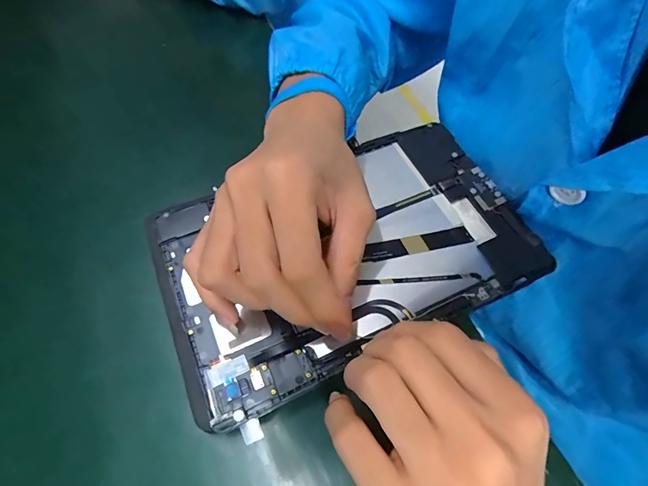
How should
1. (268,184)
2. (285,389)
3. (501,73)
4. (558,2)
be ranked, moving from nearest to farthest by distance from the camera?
(268,184), (285,389), (558,2), (501,73)

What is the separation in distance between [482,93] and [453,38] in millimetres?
51

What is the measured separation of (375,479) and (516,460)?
0.05 meters

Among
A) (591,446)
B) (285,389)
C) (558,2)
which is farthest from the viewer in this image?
(591,446)

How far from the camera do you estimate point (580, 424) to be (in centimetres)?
34.9

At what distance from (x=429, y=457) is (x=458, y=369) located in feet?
0.13

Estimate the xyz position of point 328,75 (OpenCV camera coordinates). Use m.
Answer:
(0.003, -0.125, 0.279)

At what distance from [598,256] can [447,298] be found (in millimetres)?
114

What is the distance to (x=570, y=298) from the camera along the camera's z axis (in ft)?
0.94

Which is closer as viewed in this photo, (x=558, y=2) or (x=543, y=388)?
(x=558, y=2)

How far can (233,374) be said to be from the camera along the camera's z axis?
215 millimetres

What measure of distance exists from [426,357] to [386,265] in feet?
0.31

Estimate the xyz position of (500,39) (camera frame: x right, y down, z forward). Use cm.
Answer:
(13.1, -15.0, 27.8)

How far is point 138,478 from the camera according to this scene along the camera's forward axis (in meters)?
0.56

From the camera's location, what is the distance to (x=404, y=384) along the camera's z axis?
152 millimetres

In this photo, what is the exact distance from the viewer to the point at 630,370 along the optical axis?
0.25 metres

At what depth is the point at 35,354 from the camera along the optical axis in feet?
1.69

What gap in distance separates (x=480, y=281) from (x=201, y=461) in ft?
1.89

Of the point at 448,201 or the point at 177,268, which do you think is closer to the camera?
the point at 177,268

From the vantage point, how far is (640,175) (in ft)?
0.62

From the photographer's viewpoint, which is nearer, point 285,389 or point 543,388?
point 285,389

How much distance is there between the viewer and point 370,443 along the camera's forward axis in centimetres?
15.0

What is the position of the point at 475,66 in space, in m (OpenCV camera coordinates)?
(0.123, -0.143, 0.303)
